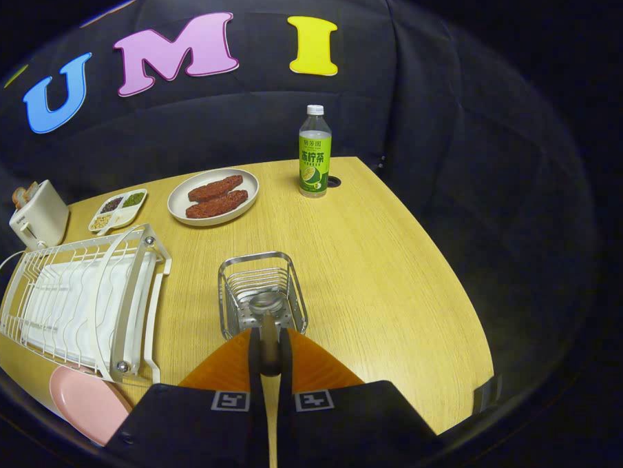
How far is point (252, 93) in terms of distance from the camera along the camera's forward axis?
51.5cm

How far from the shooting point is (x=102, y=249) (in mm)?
299

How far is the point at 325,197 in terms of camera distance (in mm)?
460

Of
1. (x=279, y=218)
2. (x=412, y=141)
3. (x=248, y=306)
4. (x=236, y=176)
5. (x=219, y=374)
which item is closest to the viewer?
(x=219, y=374)

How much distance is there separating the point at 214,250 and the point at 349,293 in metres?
0.22

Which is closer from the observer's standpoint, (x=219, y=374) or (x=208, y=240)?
(x=219, y=374)

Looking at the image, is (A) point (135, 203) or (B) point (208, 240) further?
(A) point (135, 203)

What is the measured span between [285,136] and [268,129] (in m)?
0.06

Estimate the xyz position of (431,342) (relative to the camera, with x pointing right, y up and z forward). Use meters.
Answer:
(0.163, -0.154, 0.229)

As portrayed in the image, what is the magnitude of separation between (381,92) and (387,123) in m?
0.15

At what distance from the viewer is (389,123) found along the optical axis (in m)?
0.76

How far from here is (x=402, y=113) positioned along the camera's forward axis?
68.4 cm

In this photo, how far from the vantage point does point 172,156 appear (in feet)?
1.81

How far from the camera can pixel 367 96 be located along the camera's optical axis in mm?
639

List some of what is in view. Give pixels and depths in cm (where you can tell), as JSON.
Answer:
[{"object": "bottle", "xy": [315, 151], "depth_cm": 38.7}, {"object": "round plate", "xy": [213, 197], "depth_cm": 43.2}, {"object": "small divided tray", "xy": [117, 209], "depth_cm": 39.5}, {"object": "spoon", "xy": [268, 324]}, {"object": "pink plate", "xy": [87, 403]}, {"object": "wire basket", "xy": [261, 290]}]

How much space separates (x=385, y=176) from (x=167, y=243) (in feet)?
2.89

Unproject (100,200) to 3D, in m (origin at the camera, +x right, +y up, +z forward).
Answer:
(-0.618, 0.130, 0.445)

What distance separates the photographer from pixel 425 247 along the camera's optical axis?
14.14 inches
